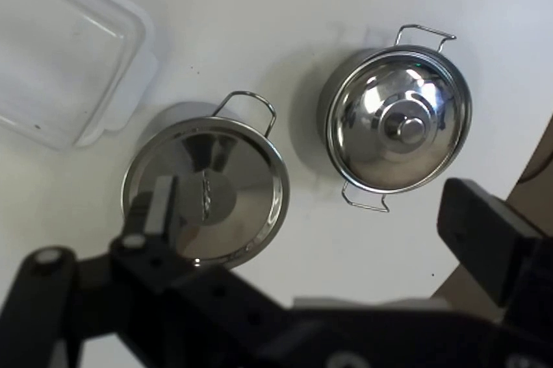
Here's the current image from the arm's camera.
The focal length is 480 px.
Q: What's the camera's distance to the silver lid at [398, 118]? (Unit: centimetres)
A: 30.5
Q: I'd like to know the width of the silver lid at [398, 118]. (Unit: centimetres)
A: 10.1
